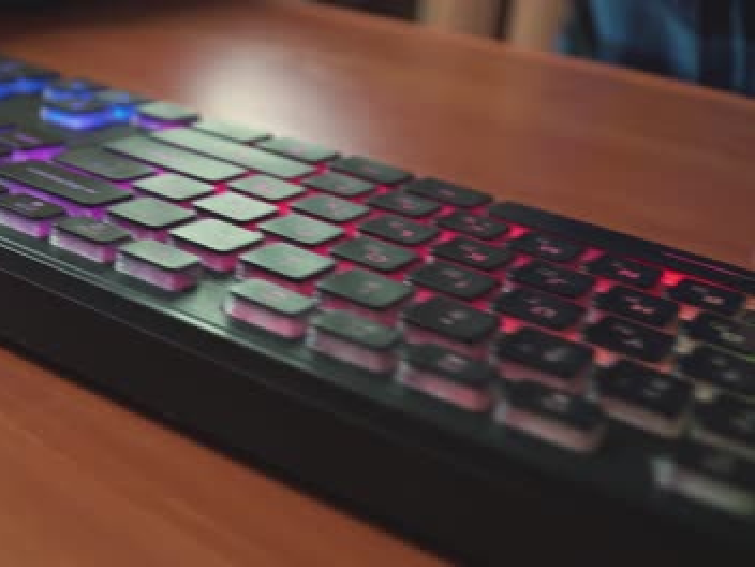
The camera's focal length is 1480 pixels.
Prompt: Guess how far the keycap at (x=234, y=153) is from the lens. In inches, please. Answer in a sentence.
Response: The range from the camera to the keycap at (x=234, y=153) is 14.5 inches.

